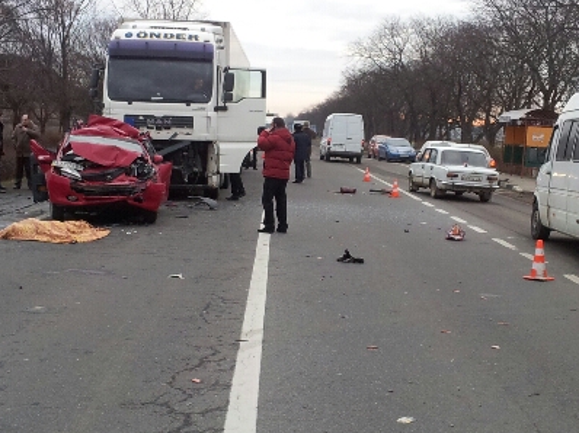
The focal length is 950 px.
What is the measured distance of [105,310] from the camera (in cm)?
889

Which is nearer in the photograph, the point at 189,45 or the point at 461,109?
the point at 189,45

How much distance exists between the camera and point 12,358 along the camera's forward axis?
6.97 meters

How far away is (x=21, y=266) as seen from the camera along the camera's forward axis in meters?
11.5

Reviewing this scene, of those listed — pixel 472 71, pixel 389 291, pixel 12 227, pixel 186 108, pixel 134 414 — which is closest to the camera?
pixel 134 414

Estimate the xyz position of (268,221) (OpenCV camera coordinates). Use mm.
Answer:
(-355, 85, 15832)

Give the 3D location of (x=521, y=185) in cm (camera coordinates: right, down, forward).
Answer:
(907, -122, 3713)

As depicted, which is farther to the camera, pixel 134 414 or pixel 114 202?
pixel 114 202

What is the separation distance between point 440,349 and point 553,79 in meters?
41.0

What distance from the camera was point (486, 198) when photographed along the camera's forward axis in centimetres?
2773

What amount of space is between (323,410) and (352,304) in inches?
149

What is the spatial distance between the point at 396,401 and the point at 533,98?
54959mm

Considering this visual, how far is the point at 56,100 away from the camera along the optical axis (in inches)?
1845

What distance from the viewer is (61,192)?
15.6m

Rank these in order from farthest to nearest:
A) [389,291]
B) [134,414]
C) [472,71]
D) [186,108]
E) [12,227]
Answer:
[472,71], [186,108], [12,227], [389,291], [134,414]

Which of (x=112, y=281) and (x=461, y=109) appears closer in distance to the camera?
(x=112, y=281)

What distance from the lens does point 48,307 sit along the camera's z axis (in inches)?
353

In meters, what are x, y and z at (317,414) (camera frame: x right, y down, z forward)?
(0.17, 1.22, 5.80)

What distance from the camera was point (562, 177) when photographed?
1463 cm

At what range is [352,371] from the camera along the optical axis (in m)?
6.90

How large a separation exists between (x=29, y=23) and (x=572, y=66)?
19768mm

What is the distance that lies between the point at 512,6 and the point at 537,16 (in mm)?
1061

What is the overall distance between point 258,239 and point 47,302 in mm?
6154
